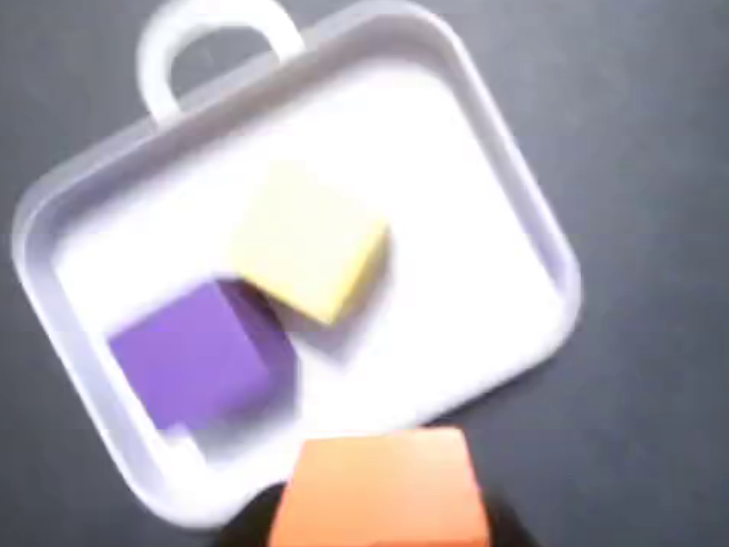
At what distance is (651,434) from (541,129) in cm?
7.8

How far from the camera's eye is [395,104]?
0.433 ft

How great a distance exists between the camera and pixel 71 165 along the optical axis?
0.446 feet

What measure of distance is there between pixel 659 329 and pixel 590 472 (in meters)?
0.038

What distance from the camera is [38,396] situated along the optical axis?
139 mm

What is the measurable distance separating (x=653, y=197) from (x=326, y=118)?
3.20 inches

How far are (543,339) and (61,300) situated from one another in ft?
0.388

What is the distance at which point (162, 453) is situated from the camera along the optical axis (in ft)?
0.437

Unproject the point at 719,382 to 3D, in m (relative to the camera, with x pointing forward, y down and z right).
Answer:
(0.123, 0.026, 0.085)

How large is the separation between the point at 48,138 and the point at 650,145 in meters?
0.149

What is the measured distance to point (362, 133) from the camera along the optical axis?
0.436ft

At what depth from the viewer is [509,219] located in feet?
0.432

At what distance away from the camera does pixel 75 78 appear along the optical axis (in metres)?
0.140

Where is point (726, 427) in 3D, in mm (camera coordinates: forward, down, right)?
(122, 37, 87)

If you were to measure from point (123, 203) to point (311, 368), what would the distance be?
6.3 cm

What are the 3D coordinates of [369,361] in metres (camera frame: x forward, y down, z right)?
(0.132, 0.022, 0.001)

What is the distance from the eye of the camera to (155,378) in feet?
0.362

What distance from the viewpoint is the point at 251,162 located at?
13.5 centimetres
